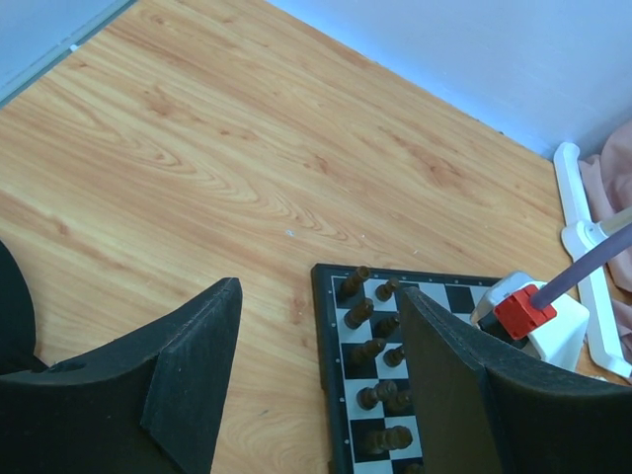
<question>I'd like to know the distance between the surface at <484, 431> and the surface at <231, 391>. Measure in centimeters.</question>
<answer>about 30 cm</answer>
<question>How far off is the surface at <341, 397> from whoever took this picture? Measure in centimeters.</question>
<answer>about 35 cm</answer>
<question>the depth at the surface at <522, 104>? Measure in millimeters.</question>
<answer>about 641 mm</answer>
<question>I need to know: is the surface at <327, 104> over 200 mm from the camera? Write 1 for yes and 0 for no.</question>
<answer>1</answer>
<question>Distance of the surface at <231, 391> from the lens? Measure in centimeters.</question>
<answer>about 34 cm</answer>
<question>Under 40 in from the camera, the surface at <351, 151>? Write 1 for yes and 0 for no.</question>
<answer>1</answer>
